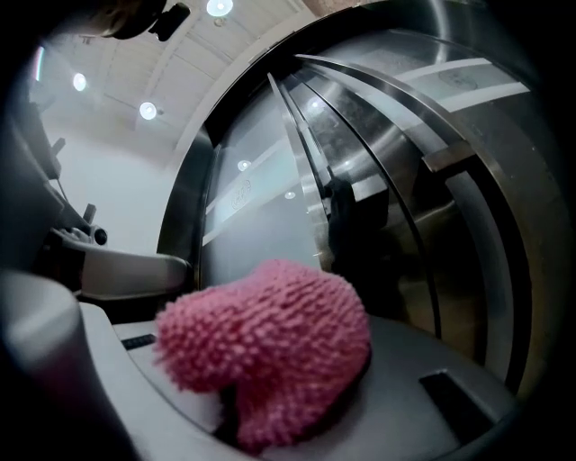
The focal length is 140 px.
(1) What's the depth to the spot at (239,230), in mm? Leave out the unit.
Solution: 471
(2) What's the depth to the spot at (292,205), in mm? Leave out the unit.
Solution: 341
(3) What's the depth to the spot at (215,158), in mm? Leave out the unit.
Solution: 936
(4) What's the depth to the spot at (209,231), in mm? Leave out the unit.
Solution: 649
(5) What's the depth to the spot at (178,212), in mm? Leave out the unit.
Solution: 695
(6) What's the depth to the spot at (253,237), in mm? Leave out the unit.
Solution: 415
